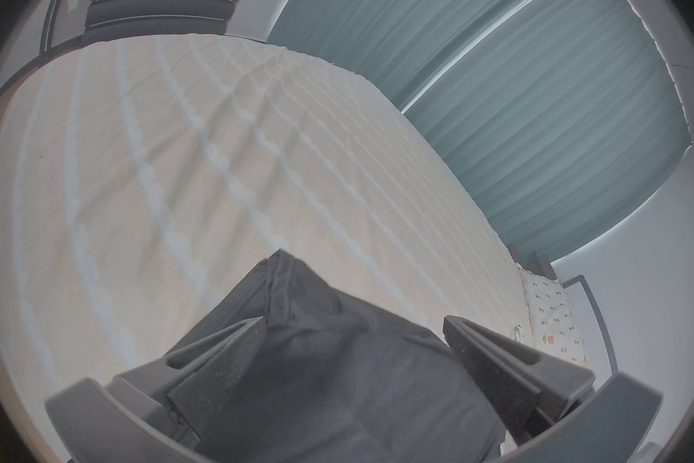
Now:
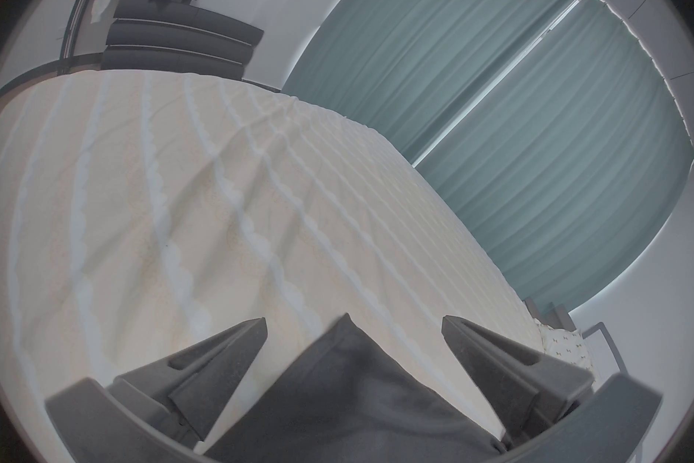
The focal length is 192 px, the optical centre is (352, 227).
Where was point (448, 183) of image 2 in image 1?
[436, 128]
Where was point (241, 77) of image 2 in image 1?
[224, 33]
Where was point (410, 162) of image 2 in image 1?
[399, 109]
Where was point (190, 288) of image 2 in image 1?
[226, 168]
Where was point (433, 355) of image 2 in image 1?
[404, 243]
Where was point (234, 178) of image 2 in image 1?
[246, 108]
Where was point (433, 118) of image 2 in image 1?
[422, 65]
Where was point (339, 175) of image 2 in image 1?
[327, 110]
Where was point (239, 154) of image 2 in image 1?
[246, 92]
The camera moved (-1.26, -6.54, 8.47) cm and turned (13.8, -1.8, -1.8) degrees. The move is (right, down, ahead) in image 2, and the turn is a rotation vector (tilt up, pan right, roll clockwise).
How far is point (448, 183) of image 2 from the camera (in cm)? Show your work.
In image 1: (436, 128)
Lens distortion: too large to triangulate
Depth by eye ~ 125.5 cm
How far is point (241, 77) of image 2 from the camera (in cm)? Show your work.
In image 1: (224, 33)
Lens distortion: too large to triangulate
Depth by eye ~ 136.5 cm
